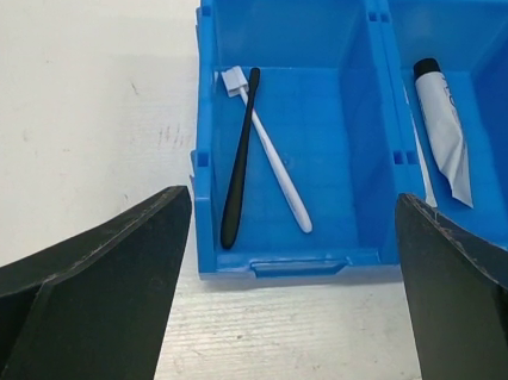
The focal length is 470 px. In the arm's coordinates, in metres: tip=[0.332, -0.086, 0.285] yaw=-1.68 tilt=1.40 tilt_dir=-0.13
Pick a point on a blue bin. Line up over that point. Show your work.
Blue bin: pixel (326, 111)
Spot straight below the gripper: (254, 327)
Gap right in the picture ≈ 0.057 m
Gap up in the picture ≈ 0.206 m
Picture right, in the arm's axes = (cos(yaw), sin(yaw)) = (cos(-1.68), sin(-1.68)) = (-0.109, -0.994)
Picture up, in the arm's axes = (-sin(yaw), cos(yaw)) = (0.994, -0.109)
Move = gap right × picture right + gap up × picture up = 0.057 × (-0.109, -0.994) + 0.206 × (0.994, -0.109) = (0.199, -0.079) m
New position = tip + move = (0.332, -0.086) + (0.199, -0.079) = (0.531, -0.165) m
Length of the move = √(0.199² + (-0.079)²) = 0.214 m
Lined up before the move (within 0.02 m)? 0.214 ≥ 0.02, so no
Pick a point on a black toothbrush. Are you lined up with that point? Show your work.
Black toothbrush: pixel (233, 206)
Spot straight below the gripper: (254, 327)
Gap right in the picture ≈ -0.026 m
Gap up in the picture ≈ 0.096 m
Picture right, in the arm's axes = (cos(yaw), sin(yaw)) = (cos(-1.68), sin(-1.68)) = (-0.109, -0.994)
Picture up, in the arm's axes = (-sin(yaw), cos(yaw)) = (0.994, -0.109)
Move = gap right × picture right + gap up × picture up = -0.026 × (-0.109, -0.994) + 0.096 × (0.994, -0.109) = (0.098, 0.015) m
New position = tip + move = (0.332, -0.086) + (0.098, 0.015) = (0.430, -0.071) m
Length of the move = √(0.098² + 0.015²) = 0.099 m
Lined up (within 0.02 m)? 0.099 ≥ 0.02, so no
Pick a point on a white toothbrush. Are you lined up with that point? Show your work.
White toothbrush: pixel (235, 81)
Spot straight below the gripper: (254, 327)
Gap right in the picture ≈ -0.035 m
Gap up in the picture ≈ 0.222 m
Picture right, in the arm's axes = (cos(yaw), sin(yaw)) = (cos(-1.68), sin(-1.68)) = (-0.109, -0.994)
Picture up, in the arm's axes = (-sin(yaw), cos(yaw)) = (0.994, -0.109)
Move = gap right × picture right + gap up × picture up = -0.035 × (-0.109, -0.994) + 0.222 × (0.994, -0.109) = (0.224, 0.011) m
New position = tip + move = (0.332, -0.086) + (0.224, 0.011) = (0.556, -0.075) m
Length of the move = √(0.224² + 0.011²) = 0.224 m
Lined up (within 0.02 m)? 0.224 ≥ 0.02, so no
